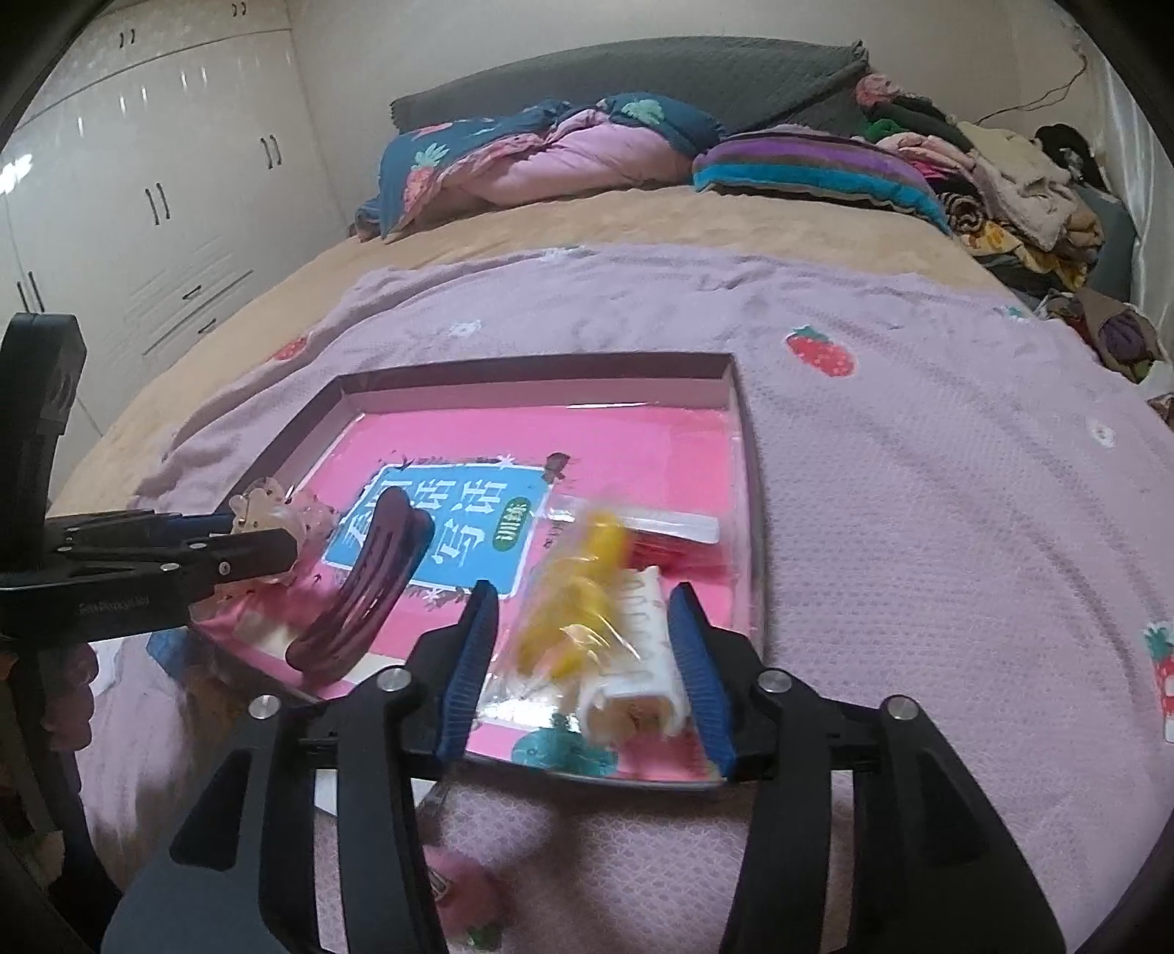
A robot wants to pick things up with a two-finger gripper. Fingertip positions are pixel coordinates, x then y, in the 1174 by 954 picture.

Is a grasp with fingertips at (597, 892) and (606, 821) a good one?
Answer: No

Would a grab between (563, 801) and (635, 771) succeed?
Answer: No

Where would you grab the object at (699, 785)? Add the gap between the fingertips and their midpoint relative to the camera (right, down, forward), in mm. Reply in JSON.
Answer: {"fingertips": [[593, 823], [605, 751]], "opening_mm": 26, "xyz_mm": [5, 99, 122]}

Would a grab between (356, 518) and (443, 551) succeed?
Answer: Yes

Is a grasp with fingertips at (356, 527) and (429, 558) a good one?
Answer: Yes

